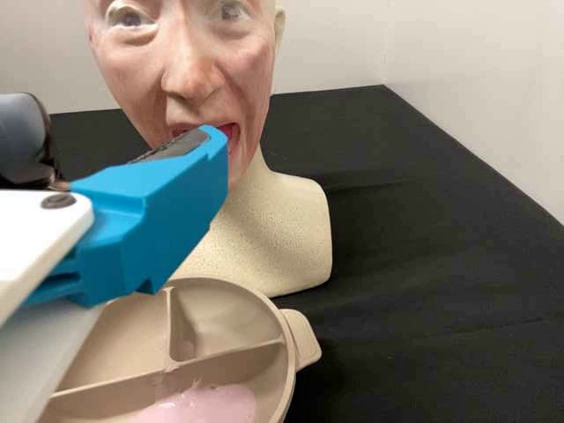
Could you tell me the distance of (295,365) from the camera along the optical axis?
0.824 ft

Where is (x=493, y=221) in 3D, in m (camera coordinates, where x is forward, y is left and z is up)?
(0.431, -0.231, -0.017)

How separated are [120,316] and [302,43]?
0.760m

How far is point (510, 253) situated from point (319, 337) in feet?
0.713

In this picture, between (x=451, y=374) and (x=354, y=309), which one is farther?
(x=354, y=309)

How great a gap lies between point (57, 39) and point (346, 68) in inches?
25.03

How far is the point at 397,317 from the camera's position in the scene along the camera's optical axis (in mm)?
332

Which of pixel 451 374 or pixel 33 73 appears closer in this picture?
pixel 451 374

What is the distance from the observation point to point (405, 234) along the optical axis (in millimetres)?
425

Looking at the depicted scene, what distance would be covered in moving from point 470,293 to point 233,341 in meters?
0.215

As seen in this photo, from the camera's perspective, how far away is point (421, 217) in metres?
0.451

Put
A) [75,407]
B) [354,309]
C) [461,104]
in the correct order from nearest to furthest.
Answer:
[75,407] → [354,309] → [461,104]

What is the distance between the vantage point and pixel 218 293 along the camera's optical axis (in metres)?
0.322

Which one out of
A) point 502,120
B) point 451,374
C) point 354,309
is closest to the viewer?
point 451,374

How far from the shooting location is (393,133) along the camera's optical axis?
0.662m

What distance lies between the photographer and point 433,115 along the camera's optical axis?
0.691 meters

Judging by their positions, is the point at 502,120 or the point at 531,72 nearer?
the point at 531,72

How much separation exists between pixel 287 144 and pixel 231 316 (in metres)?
0.403

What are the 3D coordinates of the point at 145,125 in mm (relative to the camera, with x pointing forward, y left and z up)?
(254, 95, 54)

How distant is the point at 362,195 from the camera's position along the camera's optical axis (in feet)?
1.648

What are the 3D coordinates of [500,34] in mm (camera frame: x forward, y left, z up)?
(502, -278, 224)

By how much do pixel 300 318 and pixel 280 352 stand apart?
0.030 meters

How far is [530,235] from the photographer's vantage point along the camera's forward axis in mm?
406
